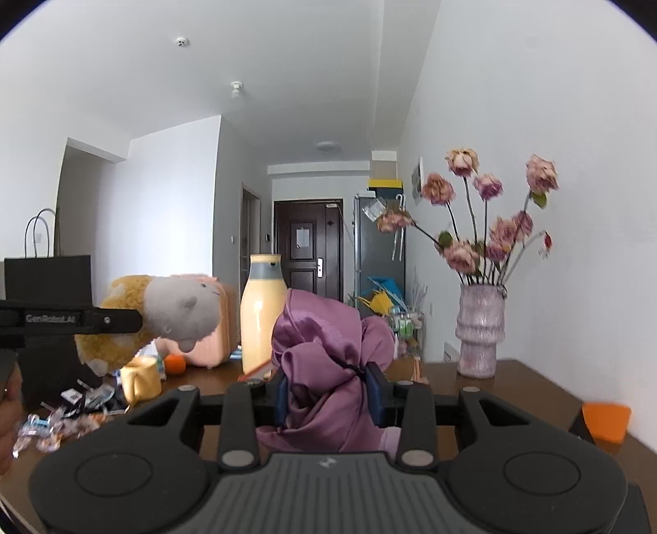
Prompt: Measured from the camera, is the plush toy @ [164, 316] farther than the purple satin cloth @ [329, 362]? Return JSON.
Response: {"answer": true}

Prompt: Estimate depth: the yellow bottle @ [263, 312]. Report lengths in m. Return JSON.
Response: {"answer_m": 0.746}

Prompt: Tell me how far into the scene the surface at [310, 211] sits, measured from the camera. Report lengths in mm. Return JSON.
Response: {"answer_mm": 5000}

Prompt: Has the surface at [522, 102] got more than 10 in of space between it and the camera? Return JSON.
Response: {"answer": true}

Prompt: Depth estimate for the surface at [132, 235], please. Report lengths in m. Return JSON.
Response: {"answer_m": 2.984}

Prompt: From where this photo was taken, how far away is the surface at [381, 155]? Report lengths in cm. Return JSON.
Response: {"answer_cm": 378.2}

